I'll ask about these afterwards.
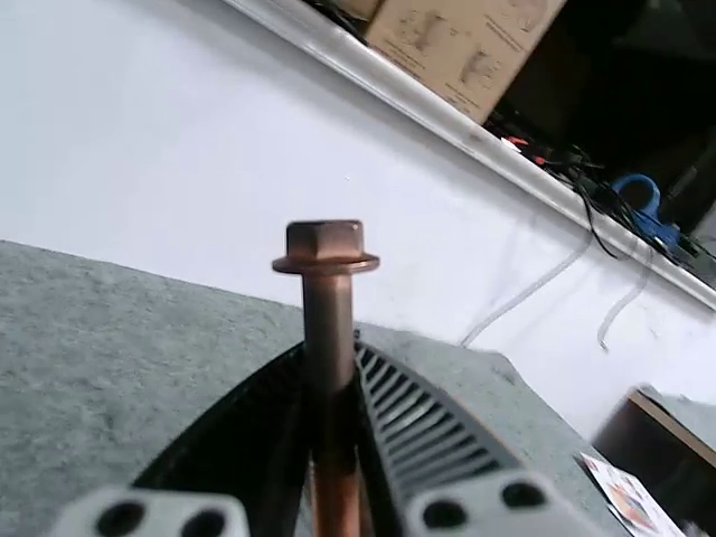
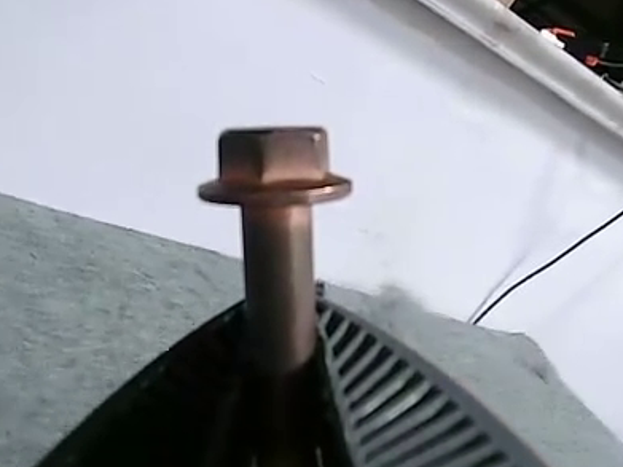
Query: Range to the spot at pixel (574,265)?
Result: 75.7 cm
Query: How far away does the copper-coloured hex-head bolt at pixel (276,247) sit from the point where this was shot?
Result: 10.8 cm
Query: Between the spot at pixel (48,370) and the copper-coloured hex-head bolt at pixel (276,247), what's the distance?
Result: 26.5 cm
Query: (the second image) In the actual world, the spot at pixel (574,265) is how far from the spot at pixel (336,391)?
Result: 70.7 cm
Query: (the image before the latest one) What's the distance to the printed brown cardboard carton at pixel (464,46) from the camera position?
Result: 46.9 cm
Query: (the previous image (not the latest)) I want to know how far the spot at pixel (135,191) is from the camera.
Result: 41.4 cm
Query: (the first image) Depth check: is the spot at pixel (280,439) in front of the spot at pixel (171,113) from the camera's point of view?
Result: Yes
